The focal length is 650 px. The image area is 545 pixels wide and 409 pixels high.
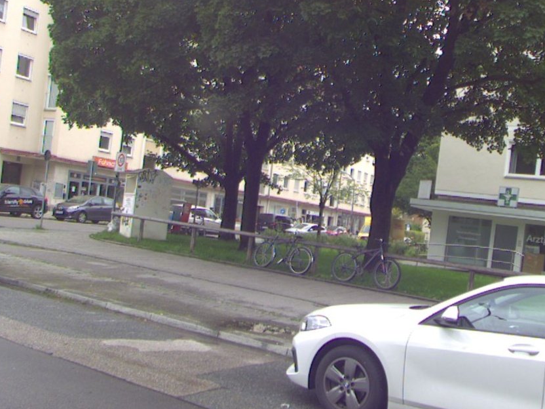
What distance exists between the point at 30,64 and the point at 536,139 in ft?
106

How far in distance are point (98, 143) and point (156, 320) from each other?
117 ft

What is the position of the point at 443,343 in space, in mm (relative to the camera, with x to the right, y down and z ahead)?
(1341, 1056, 4981)

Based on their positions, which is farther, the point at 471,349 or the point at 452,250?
the point at 452,250

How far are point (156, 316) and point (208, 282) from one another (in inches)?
144

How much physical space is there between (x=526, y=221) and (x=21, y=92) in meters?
29.7

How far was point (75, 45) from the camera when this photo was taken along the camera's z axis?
1653 centimetres

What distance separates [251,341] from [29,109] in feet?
68.0

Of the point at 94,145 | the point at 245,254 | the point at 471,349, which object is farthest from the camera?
the point at 94,145

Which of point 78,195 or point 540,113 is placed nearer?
point 540,113

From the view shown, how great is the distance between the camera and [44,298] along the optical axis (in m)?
10.1

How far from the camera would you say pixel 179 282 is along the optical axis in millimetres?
12415

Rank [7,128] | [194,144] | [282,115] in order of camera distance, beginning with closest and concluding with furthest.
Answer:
[282,115] → [194,144] → [7,128]

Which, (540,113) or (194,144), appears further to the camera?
(194,144)

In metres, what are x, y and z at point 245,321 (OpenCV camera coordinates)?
(-0.38, 1.65, 9.40)

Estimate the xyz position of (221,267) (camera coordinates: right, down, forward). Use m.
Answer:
(-1.19, 1.46, 15.45)

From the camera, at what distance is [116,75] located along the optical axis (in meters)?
17.0

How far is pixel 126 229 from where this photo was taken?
2043 cm

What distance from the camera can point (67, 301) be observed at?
1010cm

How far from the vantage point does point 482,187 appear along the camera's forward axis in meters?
27.8

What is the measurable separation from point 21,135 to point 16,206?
1043 centimetres

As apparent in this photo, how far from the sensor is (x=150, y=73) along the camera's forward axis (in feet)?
70.9

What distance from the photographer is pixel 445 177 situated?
28722mm
